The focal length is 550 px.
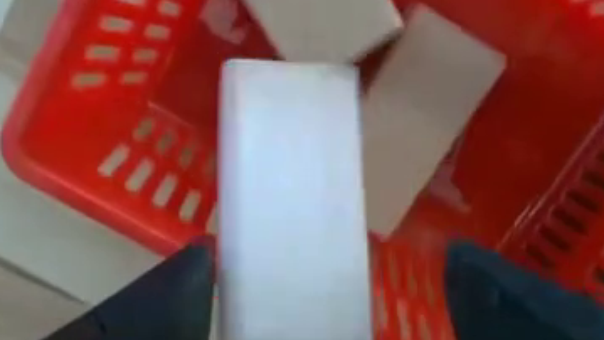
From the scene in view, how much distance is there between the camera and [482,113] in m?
0.168

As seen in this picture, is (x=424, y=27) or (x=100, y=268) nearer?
(x=424, y=27)

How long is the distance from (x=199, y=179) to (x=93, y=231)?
0.050 meters

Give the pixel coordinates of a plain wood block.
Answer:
(293, 209)

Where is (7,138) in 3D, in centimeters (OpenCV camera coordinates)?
(-5.8, -0.6, 10.6)

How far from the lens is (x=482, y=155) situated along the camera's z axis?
172 millimetres

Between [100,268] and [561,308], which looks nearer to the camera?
[561,308]

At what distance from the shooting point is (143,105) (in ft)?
0.516

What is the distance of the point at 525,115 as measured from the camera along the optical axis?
169 mm

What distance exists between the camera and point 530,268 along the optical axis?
0.558 ft

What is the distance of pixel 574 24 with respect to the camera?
162 mm

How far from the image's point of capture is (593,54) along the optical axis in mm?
164

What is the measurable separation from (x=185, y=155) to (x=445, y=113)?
0.072 m

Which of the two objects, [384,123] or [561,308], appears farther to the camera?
[384,123]

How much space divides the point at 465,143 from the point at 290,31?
0.072m

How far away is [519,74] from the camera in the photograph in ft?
0.542

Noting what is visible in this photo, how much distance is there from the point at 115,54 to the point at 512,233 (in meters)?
0.131

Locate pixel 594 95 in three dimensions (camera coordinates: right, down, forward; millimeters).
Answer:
(88, -23, 167)
